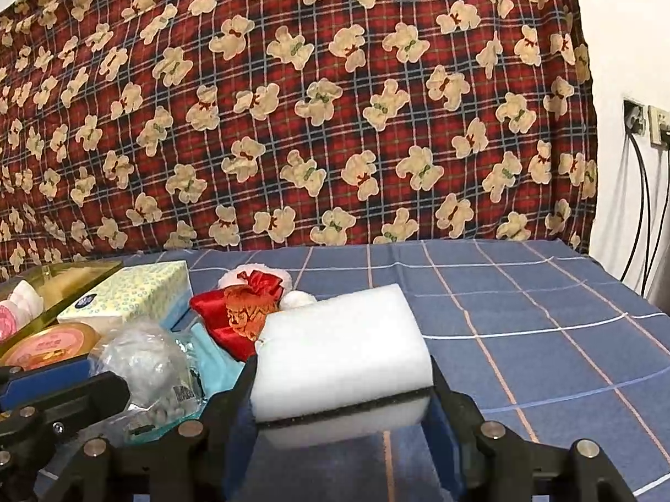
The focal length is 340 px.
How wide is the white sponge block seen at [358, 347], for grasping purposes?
2.1 inches
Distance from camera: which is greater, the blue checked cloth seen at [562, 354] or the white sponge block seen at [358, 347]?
The blue checked cloth
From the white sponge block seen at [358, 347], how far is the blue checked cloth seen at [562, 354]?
8.9 inches
